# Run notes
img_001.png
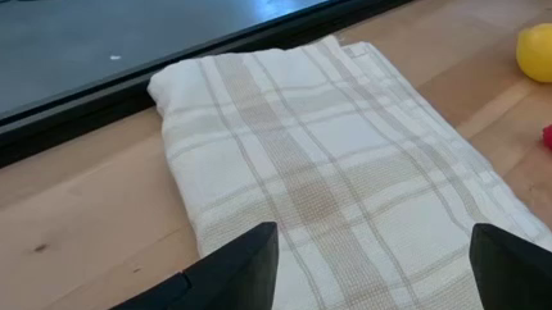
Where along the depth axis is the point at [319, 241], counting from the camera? 19.8 cm
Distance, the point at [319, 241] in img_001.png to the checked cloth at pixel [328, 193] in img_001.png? 2.9 cm
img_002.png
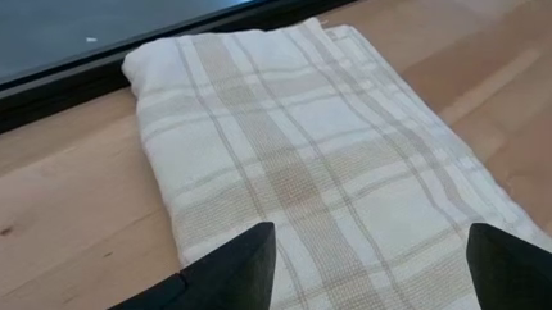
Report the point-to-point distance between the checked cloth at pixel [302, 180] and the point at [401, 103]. 8.3 cm
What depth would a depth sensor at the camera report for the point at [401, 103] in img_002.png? 25.4 cm
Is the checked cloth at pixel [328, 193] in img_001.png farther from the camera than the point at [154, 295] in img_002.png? Yes
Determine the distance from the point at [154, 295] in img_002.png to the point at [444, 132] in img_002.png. 20.6 cm
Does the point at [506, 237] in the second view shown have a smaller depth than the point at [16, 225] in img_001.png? Yes
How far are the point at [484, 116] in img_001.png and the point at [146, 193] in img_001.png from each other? 23.5 cm
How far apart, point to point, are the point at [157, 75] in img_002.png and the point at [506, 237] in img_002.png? 22.7 cm
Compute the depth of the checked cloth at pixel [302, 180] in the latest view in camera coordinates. 22.7 cm
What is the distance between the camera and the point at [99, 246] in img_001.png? 21.8 cm
